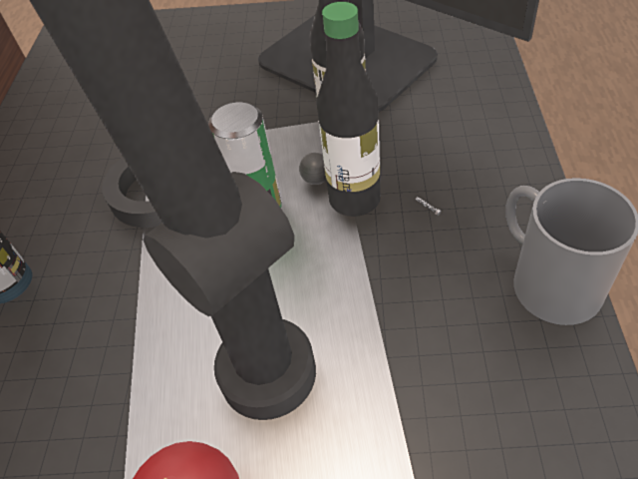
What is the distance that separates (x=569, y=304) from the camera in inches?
20.77

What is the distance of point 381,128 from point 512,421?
0.403 metres

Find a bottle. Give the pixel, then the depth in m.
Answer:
[348, 117], 0.559 m

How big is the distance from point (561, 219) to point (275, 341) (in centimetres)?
30.1

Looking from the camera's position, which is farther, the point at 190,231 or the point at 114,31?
the point at 190,231

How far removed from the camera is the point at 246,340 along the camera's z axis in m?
0.453

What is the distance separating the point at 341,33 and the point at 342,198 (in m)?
0.192

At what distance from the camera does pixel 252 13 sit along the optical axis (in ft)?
3.156

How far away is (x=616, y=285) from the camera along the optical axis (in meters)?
1.352

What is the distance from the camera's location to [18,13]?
2411 millimetres

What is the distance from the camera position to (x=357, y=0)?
0.777m

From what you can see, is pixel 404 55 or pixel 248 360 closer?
pixel 248 360

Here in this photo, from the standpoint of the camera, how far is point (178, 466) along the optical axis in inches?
17.01

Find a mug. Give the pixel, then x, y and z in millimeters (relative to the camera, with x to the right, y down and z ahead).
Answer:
[562, 269], at (208, 26, 496)

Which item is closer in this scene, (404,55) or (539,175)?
(539,175)

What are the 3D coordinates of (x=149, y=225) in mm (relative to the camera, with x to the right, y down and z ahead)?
(-191, -16, 683)

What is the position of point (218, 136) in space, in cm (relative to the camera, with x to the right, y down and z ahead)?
(-9.5, -9.8, 57.5)

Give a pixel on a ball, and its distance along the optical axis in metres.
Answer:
(313, 169), 0.676 metres

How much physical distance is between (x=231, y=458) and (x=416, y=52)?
59.7 cm

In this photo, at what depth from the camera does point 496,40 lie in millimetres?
856
